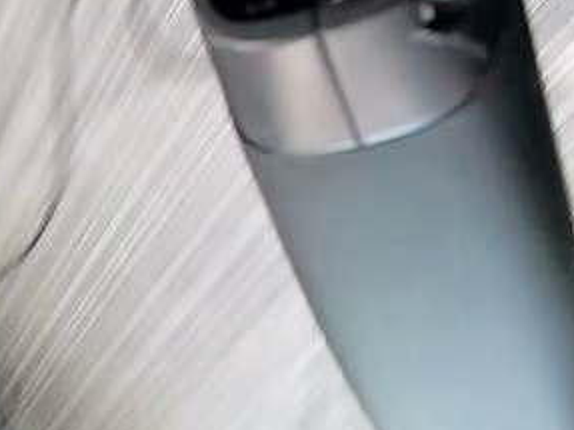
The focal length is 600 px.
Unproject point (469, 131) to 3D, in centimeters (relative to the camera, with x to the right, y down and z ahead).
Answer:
(1.6, -0.7, 5.0)

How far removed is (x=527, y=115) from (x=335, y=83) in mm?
17

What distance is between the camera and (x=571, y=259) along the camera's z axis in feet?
0.197

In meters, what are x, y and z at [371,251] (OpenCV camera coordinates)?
(0.008, 0.004, 0.060)

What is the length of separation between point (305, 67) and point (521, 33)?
0.019 metres

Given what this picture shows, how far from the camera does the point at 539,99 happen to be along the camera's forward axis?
0.051 m

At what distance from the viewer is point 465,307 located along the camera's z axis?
0.061 metres

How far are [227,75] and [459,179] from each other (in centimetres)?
2.3

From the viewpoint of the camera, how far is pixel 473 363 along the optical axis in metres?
0.066

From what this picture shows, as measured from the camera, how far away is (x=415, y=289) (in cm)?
6.1

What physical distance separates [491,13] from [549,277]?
0.027 m

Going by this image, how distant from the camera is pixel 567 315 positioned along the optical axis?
2.43 inches

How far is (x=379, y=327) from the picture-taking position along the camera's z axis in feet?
0.216

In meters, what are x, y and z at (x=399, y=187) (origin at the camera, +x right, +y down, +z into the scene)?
(0.010, -0.003, 0.054)

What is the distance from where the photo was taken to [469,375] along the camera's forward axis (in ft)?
0.220

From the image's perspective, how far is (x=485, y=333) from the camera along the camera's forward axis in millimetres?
63
